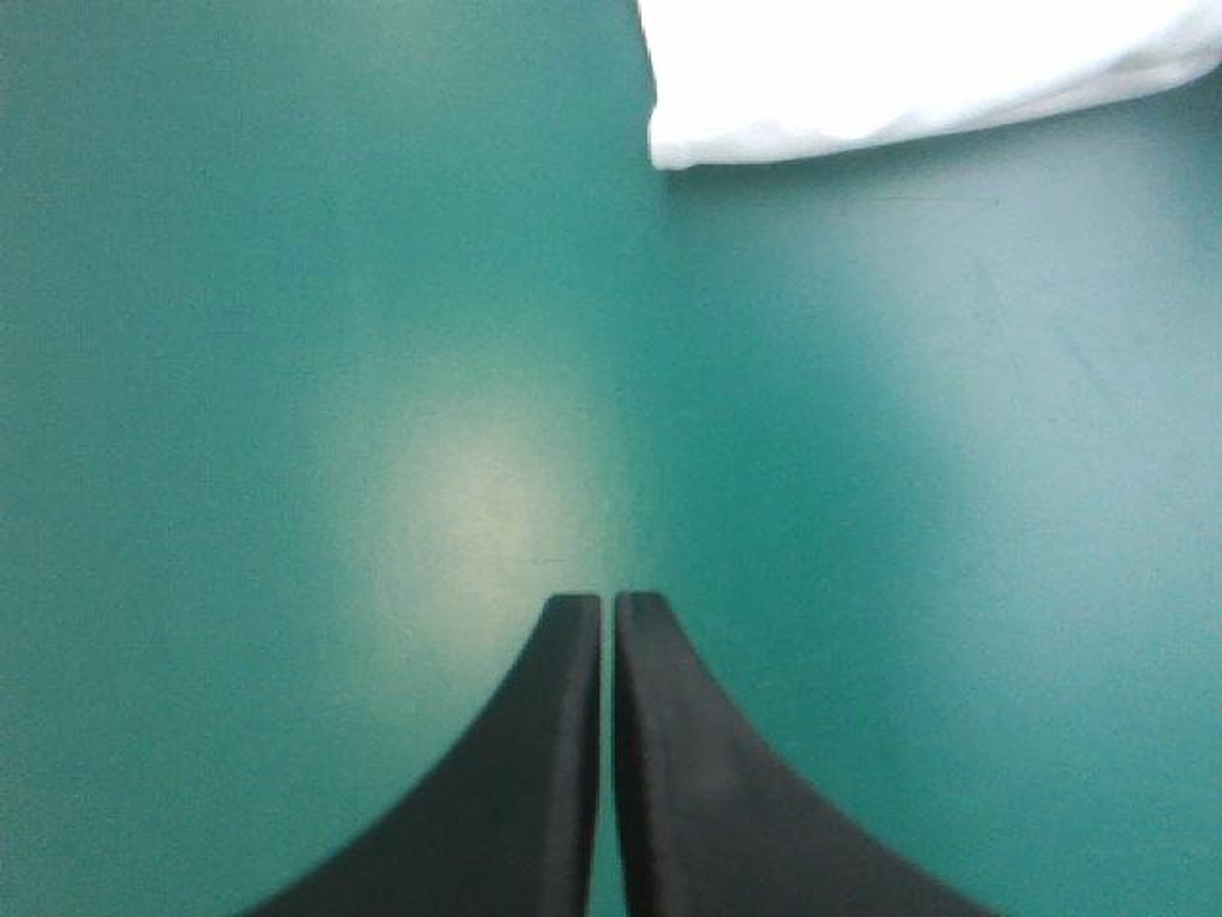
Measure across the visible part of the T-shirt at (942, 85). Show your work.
Physical size ≈ 13.3 cm
Edges: (655, 85), (1182, 85)
Size in pixels = 1182 - 655 = 527 px
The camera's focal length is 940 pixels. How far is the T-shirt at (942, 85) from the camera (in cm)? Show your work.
Depth = focal length * physical size / size in pixels = 940 * 13.3 / 527 = 23.7 cm
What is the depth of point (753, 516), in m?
0.27
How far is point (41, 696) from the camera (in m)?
0.34
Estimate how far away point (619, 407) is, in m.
0.28
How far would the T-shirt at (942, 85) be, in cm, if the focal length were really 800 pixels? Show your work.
Depth = focal length * physical size / size in pixels = 800 * 13.3 / 527 = 20.2 cm
